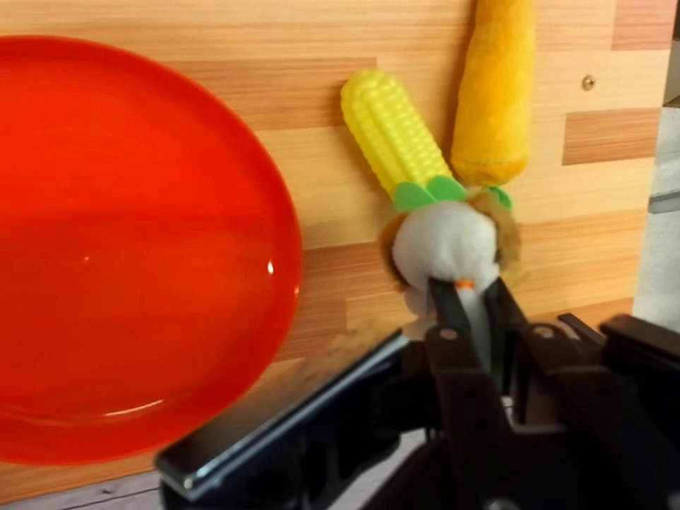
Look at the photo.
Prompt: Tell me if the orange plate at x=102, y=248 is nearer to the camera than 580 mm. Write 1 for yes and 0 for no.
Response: 1

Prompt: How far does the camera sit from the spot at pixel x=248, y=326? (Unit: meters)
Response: About 0.264 m.

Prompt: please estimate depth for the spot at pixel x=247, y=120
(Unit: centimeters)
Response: 24.1 cm, roughly.

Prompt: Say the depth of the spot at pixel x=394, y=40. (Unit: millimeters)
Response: Around 243 mm.

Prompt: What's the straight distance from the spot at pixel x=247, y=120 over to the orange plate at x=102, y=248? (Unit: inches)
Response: Just about 3.4 in.

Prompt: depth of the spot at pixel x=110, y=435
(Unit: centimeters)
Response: About 25.8 cm.

